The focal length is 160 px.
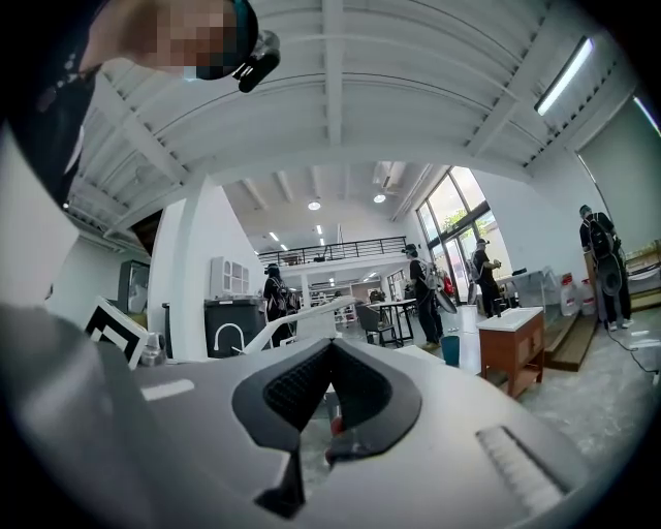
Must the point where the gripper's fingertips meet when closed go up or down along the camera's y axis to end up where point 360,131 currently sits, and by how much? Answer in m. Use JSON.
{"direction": "up", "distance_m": 1.422}

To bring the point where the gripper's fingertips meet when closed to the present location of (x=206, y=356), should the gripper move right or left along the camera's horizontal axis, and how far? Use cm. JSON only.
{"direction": "left", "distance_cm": 112.5}

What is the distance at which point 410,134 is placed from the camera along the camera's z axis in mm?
1376

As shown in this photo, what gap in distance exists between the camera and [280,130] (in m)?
1.251

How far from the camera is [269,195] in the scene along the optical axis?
273.84 inches

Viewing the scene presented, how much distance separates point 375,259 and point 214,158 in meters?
6.610

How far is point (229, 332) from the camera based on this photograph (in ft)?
3.878

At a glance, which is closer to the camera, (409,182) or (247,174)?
(247,174)

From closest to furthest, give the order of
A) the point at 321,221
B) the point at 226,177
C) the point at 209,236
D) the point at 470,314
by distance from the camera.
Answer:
the point at 226,177 → the point at 209,236 → the point at 470,314 → the point at 321,221

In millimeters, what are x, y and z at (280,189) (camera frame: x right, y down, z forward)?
(-2510, -3413, 6739)

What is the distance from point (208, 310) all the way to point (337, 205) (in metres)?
7.488

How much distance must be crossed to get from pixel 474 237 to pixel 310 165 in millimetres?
4900

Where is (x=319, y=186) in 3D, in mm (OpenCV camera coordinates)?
(-642, -3438, 6662)

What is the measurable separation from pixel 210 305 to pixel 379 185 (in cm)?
742.3

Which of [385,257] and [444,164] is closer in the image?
[444,164]

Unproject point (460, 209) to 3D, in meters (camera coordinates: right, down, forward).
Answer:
(3.963, -1.661, 3.970)

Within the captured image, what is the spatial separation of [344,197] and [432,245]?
4.576 m

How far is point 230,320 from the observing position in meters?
1.217

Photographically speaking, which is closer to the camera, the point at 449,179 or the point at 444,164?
the point at 444,164

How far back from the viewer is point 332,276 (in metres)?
7.603

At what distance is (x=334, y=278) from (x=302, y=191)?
450.6cm

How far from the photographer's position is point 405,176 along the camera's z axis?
17.688ft

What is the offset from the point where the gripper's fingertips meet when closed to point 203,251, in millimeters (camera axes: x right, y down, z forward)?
(-1244, -154, 1141)

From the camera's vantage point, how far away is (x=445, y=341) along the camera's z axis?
1.373 metres

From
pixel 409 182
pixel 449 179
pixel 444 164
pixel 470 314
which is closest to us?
pixel 444 164

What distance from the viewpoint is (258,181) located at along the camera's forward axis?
19.674 feet

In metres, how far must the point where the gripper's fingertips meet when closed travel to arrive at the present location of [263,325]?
1.640
